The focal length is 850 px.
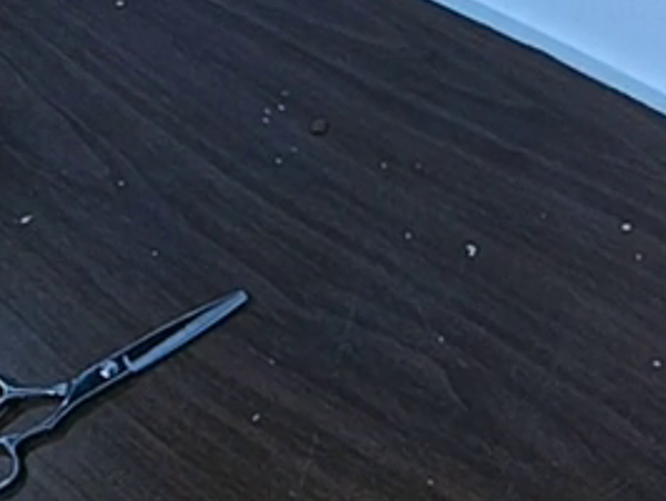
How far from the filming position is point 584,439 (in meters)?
0.356

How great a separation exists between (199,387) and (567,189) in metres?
0.220

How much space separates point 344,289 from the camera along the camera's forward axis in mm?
401

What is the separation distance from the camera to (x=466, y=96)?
485 millimetres

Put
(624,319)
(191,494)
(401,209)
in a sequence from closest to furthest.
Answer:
(191,494)
(624,319)
(401,209)

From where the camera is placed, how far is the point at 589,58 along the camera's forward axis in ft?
1.711

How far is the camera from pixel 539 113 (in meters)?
0.479

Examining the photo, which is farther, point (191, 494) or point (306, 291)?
point (306, 291)

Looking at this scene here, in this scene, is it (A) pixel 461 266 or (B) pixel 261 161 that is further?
(B) pixel 261 161

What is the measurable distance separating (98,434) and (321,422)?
0.095 meters

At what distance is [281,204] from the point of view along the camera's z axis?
43.1 cm

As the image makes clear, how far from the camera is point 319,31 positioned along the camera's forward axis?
20.28 inches

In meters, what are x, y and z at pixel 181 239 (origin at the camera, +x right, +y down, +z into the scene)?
(-0.074, -0.005, 0.414)

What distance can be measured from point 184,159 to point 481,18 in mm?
226

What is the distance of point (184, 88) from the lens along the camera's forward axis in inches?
18.83

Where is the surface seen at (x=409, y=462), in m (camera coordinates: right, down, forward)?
(0.031, 0.089, 0.349)

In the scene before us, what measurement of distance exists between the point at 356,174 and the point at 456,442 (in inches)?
6.15

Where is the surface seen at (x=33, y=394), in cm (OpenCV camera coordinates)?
(-13.2, 6.5, 35.8)

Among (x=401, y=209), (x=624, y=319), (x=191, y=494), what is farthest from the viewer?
(x=401, y=209)

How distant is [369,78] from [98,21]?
0.178 m

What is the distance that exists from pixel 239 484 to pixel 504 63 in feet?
0.994

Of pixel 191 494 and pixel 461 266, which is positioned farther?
pixel 461 266

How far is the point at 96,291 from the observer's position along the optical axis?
0.393 meters
